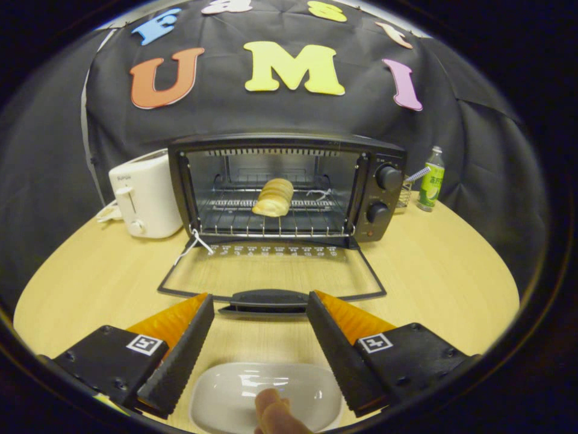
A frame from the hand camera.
<question>Is it the point at (223, 235) or the point at (351, 315) that's farther from the camera?</question>
<answer>the point at (223, 235)</answer>
<question>Tell which is farther away: the point at (298, 231) or the point at (264, 165).</question>
<answer>the point at (264, 165)</answer>
<question>which one closer to camera, the point at (356, 188) or the point at (276, 161)?</question>
<answer>the point at (356, 188)</answer>
<question>How far does the camera sit from the point at (105, 304)? Give it in millimetres.</question>
<answer>about 157 millimeters</answer>
<question>How much is the distance from the point at (223, 235) to the point at (298, 231)? Give it in millimetres.</question>
<answer>about 108 millimeters</answer>
<question>Could you work out the distance between the point at (105, 304) and the point at (264, 165)? Give it in millimetres.</question>
<answer>about 451 millimeters</answer>
